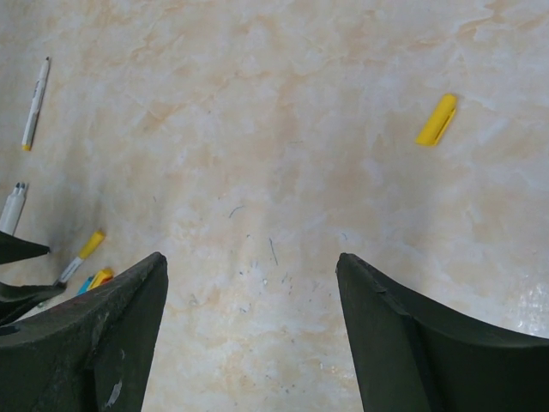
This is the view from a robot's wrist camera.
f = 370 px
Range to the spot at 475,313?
26.3 cm
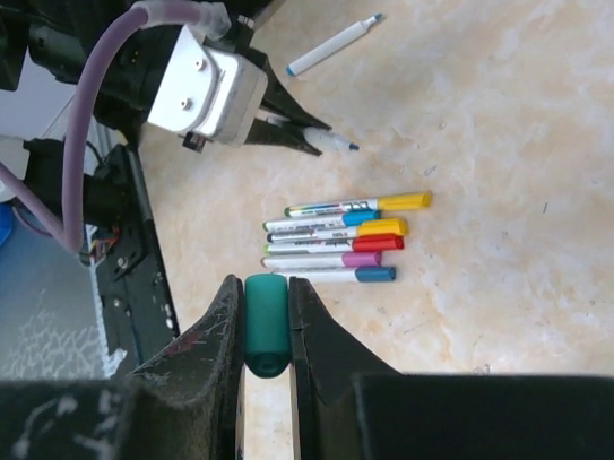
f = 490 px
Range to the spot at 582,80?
33.5 cm
